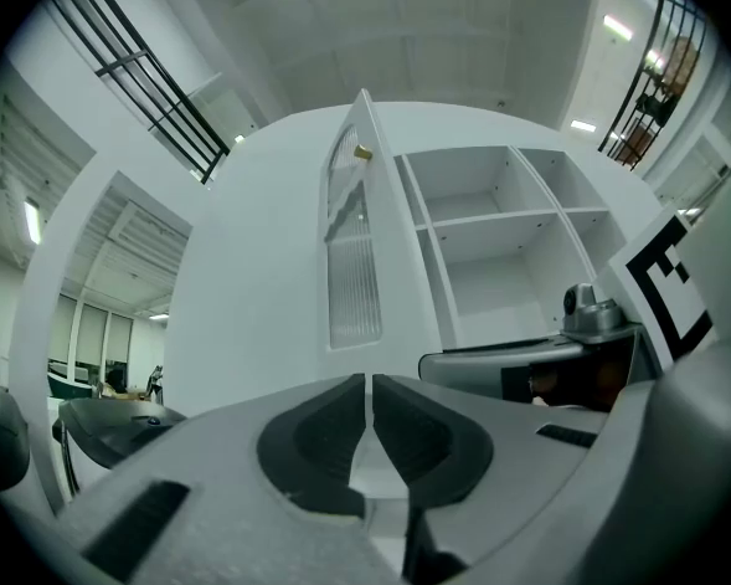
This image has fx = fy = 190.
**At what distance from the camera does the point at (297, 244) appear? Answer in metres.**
0.807 m

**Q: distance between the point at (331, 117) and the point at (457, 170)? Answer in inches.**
56.0 in

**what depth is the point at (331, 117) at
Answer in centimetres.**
125.3 cm

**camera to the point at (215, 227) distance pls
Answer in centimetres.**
105.5 cm

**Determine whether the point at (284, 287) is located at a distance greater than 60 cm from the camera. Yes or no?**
yes

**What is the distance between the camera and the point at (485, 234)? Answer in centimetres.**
45.7 cm

